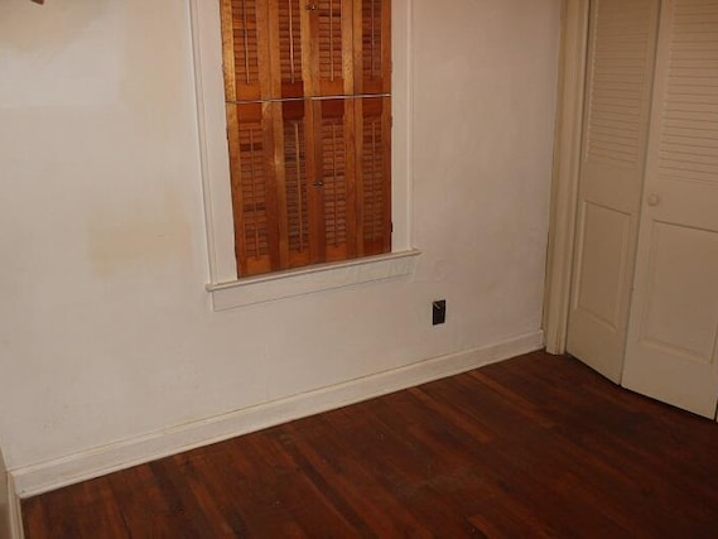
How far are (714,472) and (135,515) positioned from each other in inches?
79.1

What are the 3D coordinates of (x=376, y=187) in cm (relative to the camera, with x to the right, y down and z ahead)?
(7, -33, 288)

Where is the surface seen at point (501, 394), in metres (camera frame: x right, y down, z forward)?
(0.62, 0.55, 3.14)

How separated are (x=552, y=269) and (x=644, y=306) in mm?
528

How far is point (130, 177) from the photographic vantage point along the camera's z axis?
240 centimetres

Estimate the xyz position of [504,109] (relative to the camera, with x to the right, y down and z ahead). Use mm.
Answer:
(632, -697, 3117)

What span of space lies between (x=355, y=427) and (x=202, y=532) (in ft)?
2.60

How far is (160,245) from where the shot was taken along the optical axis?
8.25 ft

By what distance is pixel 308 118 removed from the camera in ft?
8.72

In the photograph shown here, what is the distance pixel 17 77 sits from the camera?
2.17m

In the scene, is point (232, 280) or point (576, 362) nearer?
point (232, 280)

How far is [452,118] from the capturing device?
118 inches

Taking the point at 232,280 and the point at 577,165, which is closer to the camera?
the point at 232,280

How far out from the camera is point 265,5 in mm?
2468

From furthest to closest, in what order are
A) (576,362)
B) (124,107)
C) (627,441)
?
(576,362), (627,441), (124,107)

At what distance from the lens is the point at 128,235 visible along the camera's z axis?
245 centimetres

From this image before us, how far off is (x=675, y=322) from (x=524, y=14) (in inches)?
56.5

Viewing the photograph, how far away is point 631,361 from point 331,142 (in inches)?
63.0

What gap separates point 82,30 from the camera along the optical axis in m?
2.23

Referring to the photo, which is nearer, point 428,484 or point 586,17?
point 428,484

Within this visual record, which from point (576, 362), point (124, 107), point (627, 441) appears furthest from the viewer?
point (576, 362)

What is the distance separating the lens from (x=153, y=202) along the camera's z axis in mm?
2462

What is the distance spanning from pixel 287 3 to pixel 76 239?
1.08 m
